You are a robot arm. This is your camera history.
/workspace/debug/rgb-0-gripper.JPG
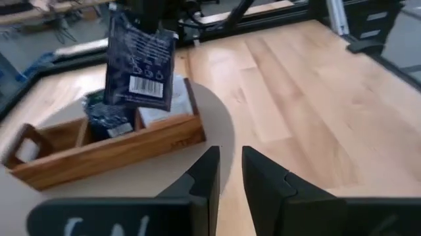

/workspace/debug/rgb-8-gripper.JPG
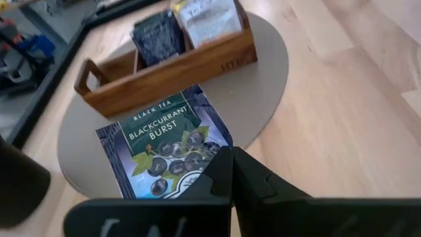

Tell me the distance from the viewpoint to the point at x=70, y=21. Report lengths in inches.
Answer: I'd estimate 116.4 inches.
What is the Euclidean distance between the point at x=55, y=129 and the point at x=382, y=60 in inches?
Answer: ~18.6 inches
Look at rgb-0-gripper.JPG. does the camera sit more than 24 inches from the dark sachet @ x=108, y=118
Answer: No
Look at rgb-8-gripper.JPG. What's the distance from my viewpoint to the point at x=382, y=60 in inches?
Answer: Somewhere near 8.9 inches.
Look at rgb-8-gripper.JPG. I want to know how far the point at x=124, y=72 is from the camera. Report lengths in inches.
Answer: Close to 13.4 inches.
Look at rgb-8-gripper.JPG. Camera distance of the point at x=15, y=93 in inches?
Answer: Estimated at 97.4 inches.
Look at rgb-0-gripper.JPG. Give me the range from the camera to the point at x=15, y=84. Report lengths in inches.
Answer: The depth is 90.3 inches.
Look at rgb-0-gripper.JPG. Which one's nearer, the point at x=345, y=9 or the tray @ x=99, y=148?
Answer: That's the tray @ x=99, y=148.
